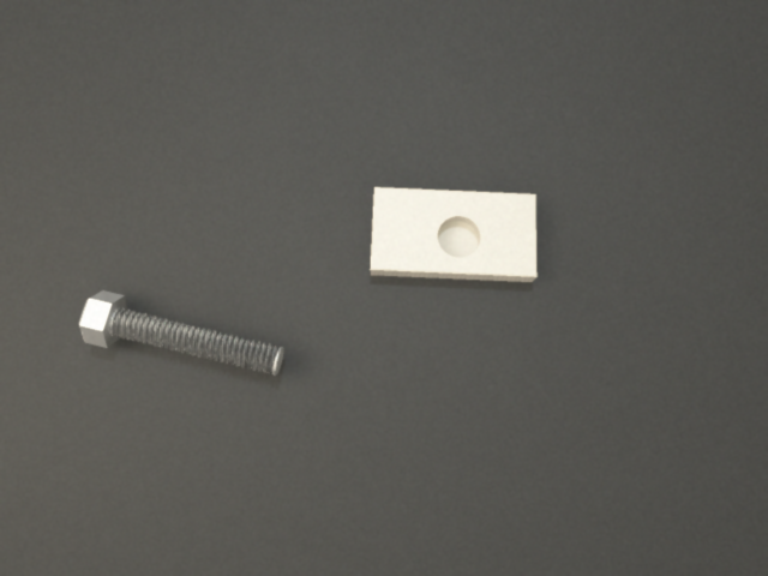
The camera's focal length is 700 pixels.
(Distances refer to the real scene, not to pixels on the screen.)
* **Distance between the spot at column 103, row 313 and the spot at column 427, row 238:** 5.1 in
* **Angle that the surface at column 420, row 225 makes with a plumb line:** 90 degrees
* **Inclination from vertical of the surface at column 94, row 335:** 31 degrees
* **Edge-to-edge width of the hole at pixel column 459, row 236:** 0.7 in
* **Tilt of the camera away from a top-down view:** 13 degrees
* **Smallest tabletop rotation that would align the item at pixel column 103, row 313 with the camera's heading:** 79 degrees
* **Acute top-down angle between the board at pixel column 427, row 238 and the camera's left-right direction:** 2 degrees
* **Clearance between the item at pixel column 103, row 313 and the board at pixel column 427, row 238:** 1.8 in
